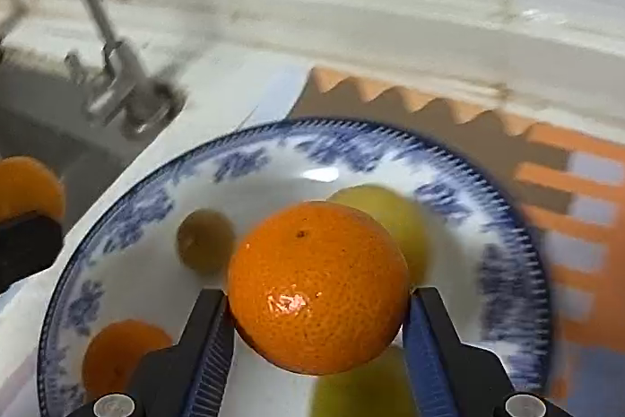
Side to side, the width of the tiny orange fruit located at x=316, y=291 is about 1.4 in.
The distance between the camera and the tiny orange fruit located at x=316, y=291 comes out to 4.1 in.
